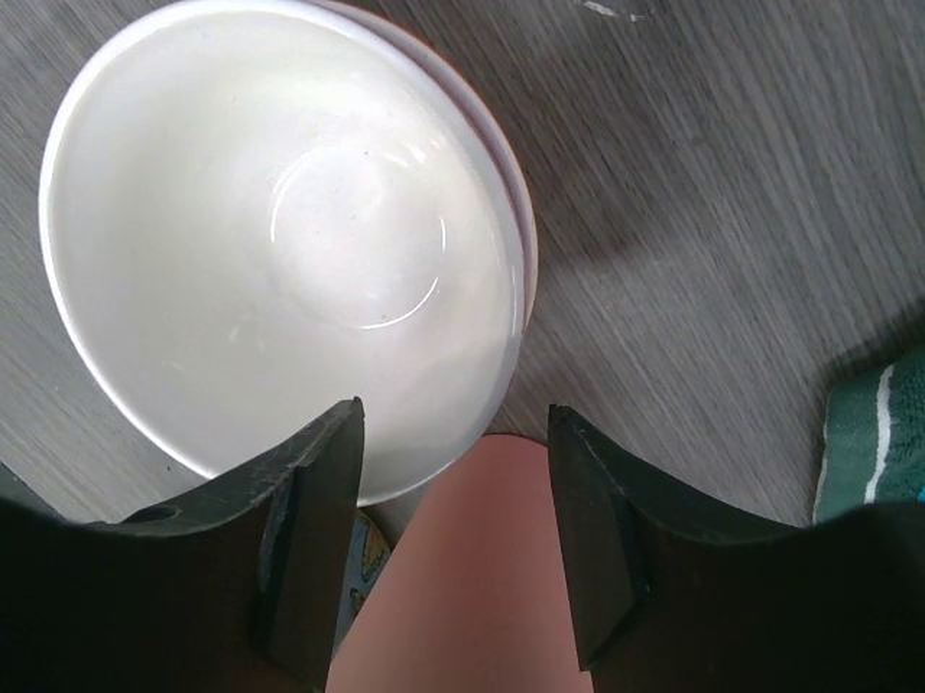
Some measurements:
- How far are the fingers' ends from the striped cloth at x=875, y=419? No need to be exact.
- 13 cm
